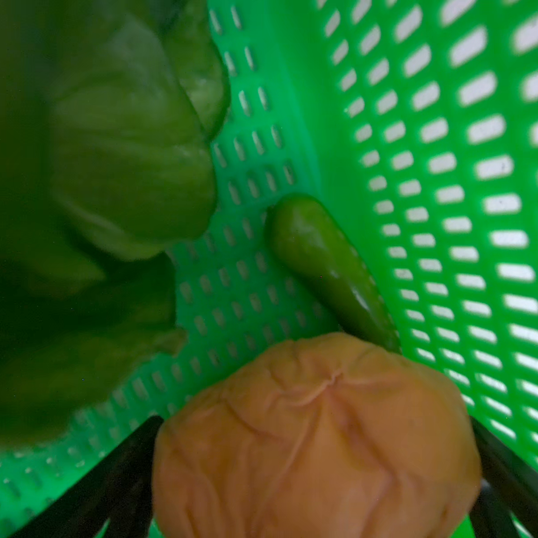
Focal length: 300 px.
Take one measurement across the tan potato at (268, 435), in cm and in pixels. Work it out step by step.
Physical size ≈ 7.8 cm
Opposite edges: (158, 435), (473, 435)
Size in pixels = 473 - 158 = 315 px
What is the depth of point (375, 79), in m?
0.077
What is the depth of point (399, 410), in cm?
7.0
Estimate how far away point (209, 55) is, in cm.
7.9
